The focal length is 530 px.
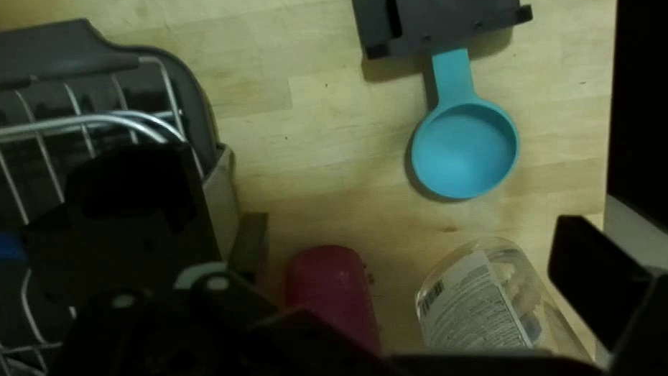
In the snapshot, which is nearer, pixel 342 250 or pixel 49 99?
pixel 49 99

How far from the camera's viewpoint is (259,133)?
0.388m

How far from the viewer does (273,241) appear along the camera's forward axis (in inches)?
16.69

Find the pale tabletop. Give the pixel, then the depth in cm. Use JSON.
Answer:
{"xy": [305, 108], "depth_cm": 38.1}

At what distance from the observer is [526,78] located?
378mm

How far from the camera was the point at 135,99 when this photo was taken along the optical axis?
34.5 centimetres

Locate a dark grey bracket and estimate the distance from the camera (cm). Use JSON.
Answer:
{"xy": [449, 3], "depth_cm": 31.5}

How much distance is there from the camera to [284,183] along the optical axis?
0.404 metres

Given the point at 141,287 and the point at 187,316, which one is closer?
the point at 187,316

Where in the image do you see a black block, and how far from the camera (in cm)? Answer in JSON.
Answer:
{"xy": [133, 223], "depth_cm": 23.1}

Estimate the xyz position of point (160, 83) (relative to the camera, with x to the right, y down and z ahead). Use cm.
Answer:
(-11.4, -6.8, 33.9)

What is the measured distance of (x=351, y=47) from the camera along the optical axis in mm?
365

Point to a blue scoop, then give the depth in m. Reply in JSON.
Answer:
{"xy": [465, 147], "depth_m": 0.386}

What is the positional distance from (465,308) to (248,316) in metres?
0.295

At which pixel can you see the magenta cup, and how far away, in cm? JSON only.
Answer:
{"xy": [330, 291], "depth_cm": 37.5}

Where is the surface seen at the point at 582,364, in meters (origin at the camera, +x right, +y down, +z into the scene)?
(0.044, 0.032, 0.098)

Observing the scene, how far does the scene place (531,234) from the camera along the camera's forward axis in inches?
16.91

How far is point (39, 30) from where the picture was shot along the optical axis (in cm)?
34.5

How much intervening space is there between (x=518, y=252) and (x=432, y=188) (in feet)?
0.323

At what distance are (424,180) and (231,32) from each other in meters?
0.168

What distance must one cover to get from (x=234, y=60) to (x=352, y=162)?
11.4cm

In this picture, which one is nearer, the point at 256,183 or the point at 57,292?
the point at 57,292
